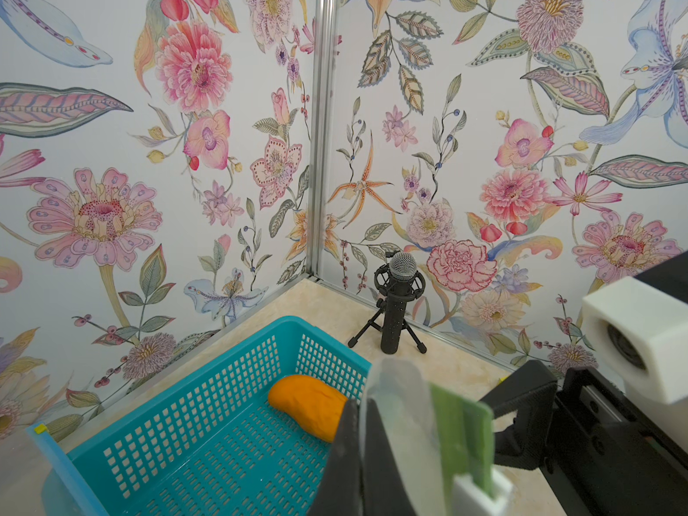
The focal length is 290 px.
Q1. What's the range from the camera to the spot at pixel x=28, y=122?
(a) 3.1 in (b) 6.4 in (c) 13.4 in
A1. c

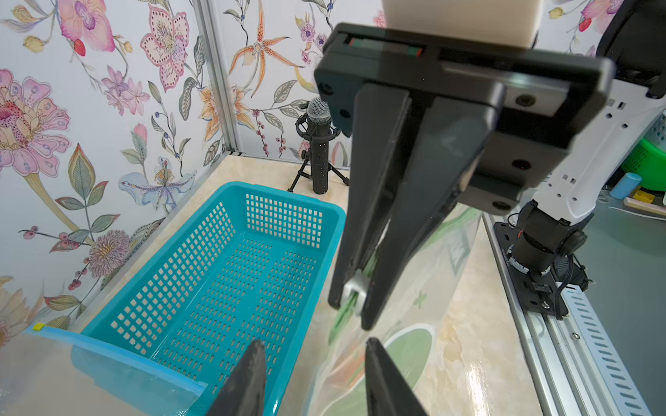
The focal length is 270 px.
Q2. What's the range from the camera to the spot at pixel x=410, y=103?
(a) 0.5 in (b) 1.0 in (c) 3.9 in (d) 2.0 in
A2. c

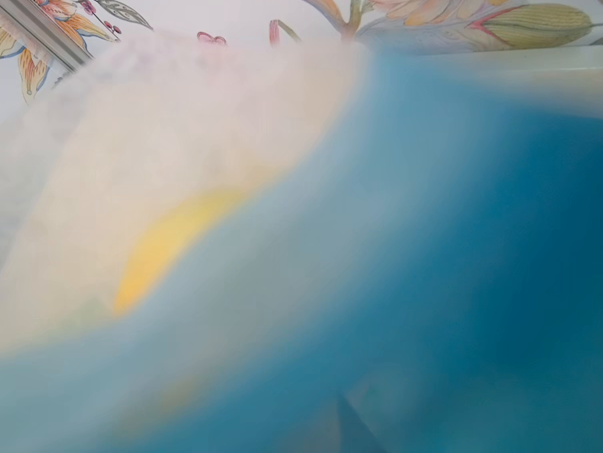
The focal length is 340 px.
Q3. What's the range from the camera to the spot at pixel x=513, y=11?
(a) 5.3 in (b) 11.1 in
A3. b

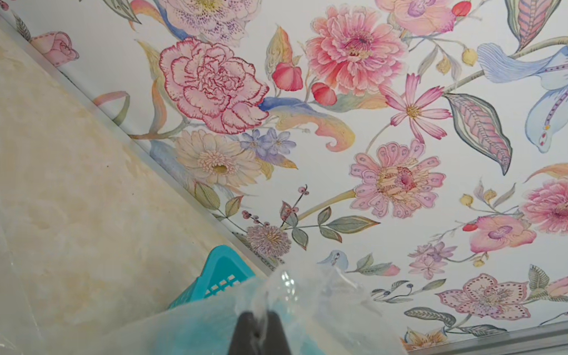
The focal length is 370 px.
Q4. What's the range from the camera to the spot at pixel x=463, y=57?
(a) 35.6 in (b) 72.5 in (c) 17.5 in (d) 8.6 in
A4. c

